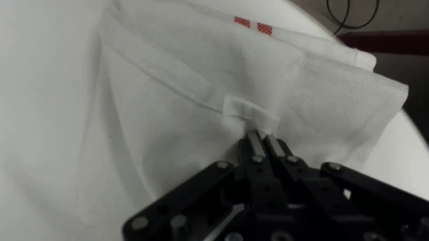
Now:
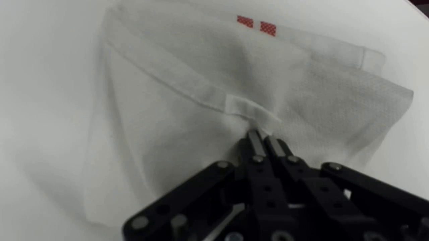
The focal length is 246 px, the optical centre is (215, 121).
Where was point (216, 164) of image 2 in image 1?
on the gripper
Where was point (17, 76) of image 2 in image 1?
out of view
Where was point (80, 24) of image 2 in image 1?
[61, 50]
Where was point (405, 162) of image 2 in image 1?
hidden
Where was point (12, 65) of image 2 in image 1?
out of view
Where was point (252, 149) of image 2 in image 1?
on the gripper
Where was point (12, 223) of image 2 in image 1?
out of view
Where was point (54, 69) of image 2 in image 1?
[28, 90]
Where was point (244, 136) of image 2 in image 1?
moved
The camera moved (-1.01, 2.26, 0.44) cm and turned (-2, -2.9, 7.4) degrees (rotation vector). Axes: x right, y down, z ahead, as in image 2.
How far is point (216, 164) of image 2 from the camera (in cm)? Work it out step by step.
In image 1: it moves with the camera, so can't triangulate
Depth ≈ 12.0 cm
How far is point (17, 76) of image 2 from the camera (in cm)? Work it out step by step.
In image 1: out of view, so can't triangulate
Depth ≈ 15.5 cm
